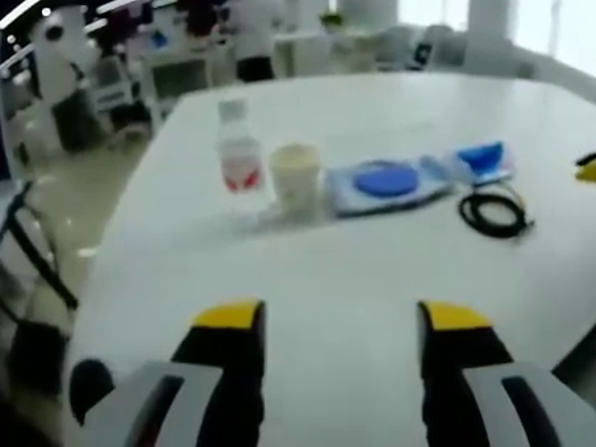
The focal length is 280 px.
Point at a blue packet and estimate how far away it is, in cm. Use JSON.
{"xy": [486, 158], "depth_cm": 48.0}
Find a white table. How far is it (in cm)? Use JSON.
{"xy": [341, 274], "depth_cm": 30.7}
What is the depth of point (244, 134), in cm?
31.1
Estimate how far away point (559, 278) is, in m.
0.276
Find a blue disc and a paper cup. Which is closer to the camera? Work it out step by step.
Blue disc: pixel (387, 183), depth ~ 43.6 cm
Paper cup: pixel (296, 176), depth ~ 35.2 cm
Comparison: 35.2 < 43.6
Answer: paper cup
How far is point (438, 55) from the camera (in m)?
2.108
